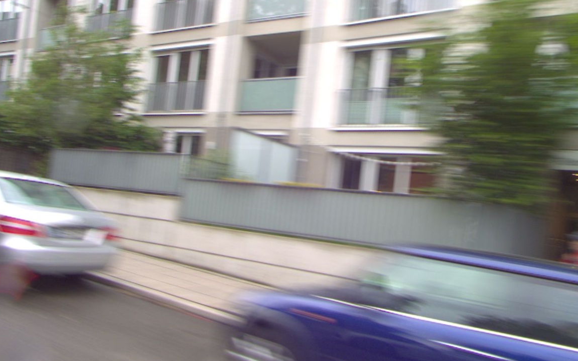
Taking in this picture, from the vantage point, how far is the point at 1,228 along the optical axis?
6.14m

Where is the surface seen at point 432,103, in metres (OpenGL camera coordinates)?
(2.36, 1.21, -8.11)

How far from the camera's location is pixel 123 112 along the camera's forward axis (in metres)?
16.1

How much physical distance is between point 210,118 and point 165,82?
2672 millimetres

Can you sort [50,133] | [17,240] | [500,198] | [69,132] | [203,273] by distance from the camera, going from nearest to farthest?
1. [17,240]
2. [500,198]
3. [203,273]
4. [69,132]
5. [50,133]

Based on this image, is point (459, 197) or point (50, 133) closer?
point (459, 197)

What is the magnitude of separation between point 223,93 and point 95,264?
9.83m

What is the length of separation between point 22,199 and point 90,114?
7.17 m

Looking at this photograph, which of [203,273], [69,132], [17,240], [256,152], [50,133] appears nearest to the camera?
[17,240]

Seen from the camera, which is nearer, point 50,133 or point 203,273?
point 203,273

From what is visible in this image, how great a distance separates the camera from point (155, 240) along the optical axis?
10644mm

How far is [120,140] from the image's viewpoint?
16.0m

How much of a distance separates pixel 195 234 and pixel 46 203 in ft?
10.7

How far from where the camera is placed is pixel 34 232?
6186mm

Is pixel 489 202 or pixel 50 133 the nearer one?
pixel 489 202

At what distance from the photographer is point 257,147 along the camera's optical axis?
41.7 ft

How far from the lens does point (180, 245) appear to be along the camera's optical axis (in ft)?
33.6

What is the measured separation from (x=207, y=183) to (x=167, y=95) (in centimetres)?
825

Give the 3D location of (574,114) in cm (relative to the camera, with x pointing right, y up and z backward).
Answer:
(495, 110, -848)

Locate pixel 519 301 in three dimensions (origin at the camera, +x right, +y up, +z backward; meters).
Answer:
(1.42, -0.72, -2.97)

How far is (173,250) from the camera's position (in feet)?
33.8

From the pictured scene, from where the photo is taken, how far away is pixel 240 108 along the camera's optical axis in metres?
15.8

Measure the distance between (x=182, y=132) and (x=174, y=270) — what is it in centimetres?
835
